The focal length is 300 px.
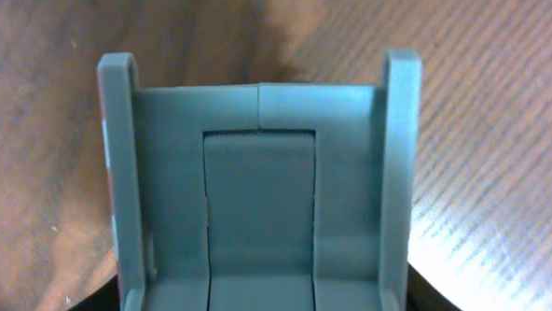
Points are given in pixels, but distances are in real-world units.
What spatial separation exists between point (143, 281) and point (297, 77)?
0.255 feet

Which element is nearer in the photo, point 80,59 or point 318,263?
point 318,263

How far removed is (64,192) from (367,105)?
0.115 metres

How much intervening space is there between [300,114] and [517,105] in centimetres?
9.4

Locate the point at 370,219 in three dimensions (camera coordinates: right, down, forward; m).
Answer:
(0.021, 0.014, 0.067)

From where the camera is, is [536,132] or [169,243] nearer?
[169,243]

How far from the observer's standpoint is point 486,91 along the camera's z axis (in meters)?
0.108

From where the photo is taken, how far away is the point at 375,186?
0.216 ft

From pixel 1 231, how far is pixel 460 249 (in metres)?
0.180

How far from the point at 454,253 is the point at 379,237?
0.240 ft

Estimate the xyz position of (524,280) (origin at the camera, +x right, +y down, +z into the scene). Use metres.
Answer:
(0.098, 0.049, 0.122)

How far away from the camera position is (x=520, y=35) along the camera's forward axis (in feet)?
0.344

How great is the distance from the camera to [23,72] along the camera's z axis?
10.5 cm

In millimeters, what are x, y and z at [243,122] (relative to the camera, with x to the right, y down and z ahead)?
(-7, -7, 63)

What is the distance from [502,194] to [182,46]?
13.0 cm

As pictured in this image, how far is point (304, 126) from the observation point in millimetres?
64

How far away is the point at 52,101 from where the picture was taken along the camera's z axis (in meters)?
0.107

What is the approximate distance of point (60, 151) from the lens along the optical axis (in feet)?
0.363

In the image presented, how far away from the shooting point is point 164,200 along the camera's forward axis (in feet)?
0.215

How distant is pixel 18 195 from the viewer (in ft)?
0.373
